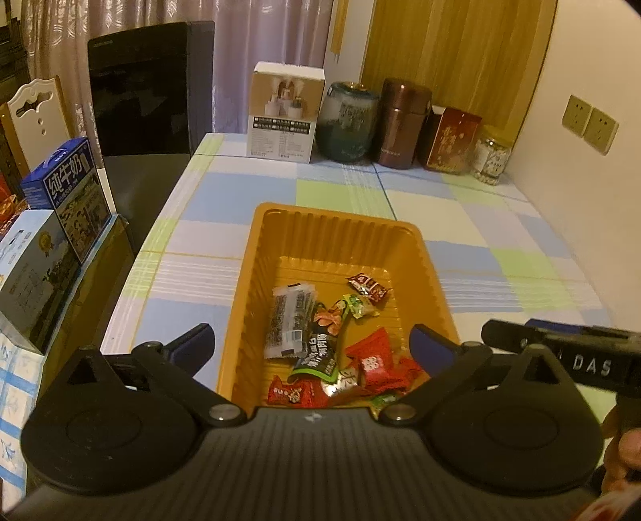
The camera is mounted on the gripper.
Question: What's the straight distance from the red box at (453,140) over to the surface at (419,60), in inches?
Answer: 8in

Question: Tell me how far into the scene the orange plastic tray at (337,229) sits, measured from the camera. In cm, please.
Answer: 38cm

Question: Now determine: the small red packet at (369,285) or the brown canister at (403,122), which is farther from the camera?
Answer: the brown canister

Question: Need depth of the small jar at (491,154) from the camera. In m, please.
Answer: 0.63m

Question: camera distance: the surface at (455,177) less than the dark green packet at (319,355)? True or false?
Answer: false

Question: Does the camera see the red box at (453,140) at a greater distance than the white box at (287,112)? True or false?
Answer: true

